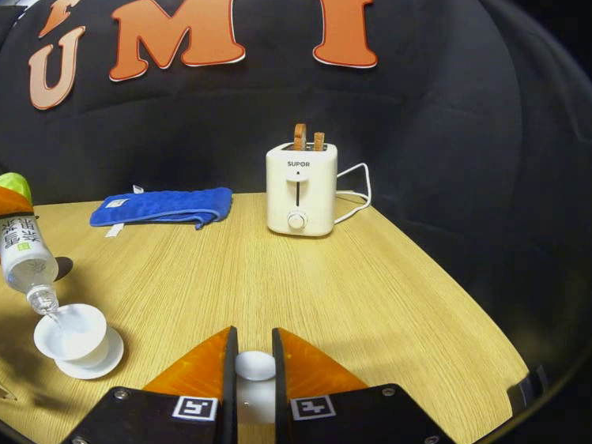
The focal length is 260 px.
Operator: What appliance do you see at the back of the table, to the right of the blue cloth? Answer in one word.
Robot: Toaster
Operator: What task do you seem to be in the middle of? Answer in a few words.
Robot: Pouring water into a white cup
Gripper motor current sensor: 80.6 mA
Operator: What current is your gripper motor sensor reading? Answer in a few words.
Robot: 80.6 mA
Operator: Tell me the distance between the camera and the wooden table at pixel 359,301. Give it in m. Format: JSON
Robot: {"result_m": 0.296}
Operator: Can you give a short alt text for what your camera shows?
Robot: Robot gripper view of a tabletop scene
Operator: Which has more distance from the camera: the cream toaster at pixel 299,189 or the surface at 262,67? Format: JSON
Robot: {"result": "surface at 262,67"}
